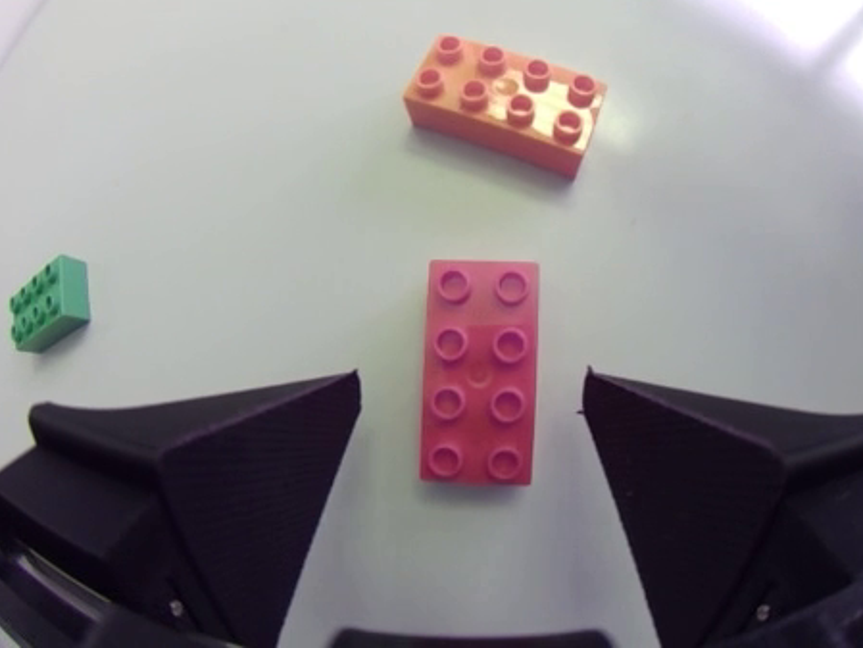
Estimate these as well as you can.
With an aperture of 0.06 m, is the gripper too narrow for the long red brick at x=483, y=368? Return a boolean.
false
To be placed on the orange brick at x=502, y=106, does the long red brick at x=483, y=368 have to go down or up in the frame?
up
